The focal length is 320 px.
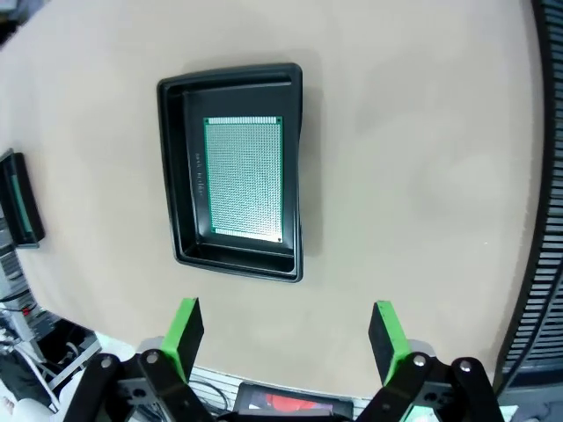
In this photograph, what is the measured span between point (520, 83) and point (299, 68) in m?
0.187

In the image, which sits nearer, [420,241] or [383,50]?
[383,50]

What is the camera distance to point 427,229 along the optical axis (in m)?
0.258

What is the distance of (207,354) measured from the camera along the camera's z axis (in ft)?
1.354

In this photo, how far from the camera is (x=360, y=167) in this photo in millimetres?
261

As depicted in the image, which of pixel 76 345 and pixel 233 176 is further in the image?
pixel 76 345

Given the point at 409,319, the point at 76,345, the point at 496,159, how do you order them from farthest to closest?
the point at 76,345
the point at 409,319
the point at 496,159

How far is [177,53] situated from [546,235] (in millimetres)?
386

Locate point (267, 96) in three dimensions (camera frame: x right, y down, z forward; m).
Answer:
(-0.012, -0.109, 0.265)

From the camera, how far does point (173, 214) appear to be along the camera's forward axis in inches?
11.93

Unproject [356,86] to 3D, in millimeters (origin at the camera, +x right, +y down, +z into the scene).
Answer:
(62, -110, 239)

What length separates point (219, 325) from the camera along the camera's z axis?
381 mm

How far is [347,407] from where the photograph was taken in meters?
0.524

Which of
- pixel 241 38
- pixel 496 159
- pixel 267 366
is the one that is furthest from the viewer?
pixel 267 366

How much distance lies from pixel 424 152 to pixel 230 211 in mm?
194

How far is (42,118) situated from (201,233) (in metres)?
0.344

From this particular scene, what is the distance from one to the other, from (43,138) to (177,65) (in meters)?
0.298

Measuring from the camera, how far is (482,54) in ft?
0.633

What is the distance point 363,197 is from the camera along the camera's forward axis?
26.9 cm

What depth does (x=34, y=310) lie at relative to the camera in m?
1.393

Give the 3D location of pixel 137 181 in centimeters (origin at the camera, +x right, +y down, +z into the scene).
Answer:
(-17.1, -4.5, 34.7)

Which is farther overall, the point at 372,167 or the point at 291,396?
the point at 291,396

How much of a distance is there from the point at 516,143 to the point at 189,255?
0.332 meters
